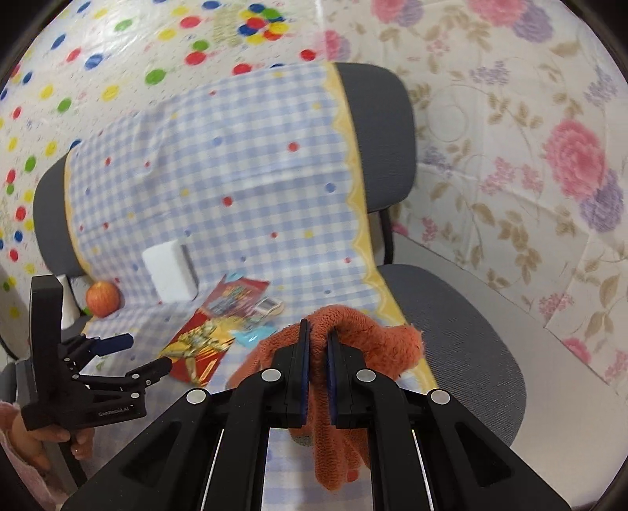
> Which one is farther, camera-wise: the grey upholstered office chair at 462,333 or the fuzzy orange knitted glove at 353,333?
The grey upholstered office chair.
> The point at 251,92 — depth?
11.7 inches.
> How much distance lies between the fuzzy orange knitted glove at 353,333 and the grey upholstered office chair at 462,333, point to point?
7.7 inches.
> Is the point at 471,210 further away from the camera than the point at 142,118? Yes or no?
Yes.
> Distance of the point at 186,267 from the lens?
13.9 inches.
